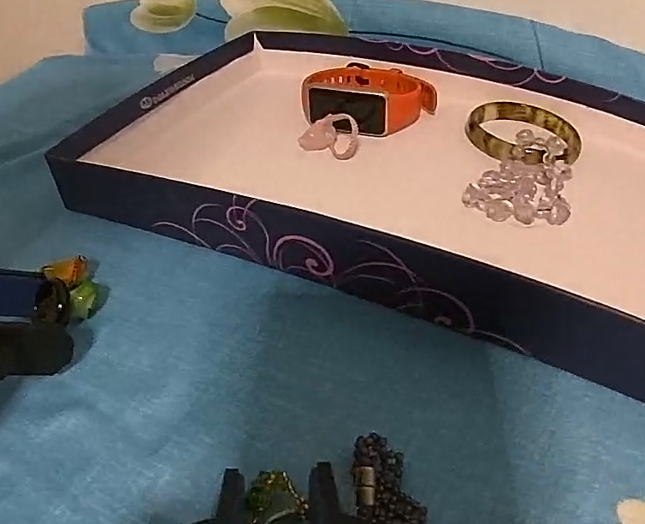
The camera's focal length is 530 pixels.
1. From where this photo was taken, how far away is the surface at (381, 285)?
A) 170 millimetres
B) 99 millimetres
A)
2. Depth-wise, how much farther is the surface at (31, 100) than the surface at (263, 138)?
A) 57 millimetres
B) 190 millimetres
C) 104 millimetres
C)
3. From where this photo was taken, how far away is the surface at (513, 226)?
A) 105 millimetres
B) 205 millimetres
B)
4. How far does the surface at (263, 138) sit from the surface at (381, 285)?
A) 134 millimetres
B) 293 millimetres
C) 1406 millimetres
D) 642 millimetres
A)
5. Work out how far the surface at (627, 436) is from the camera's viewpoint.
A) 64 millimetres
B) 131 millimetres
B)
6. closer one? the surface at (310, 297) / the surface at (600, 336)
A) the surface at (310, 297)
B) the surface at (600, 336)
B)
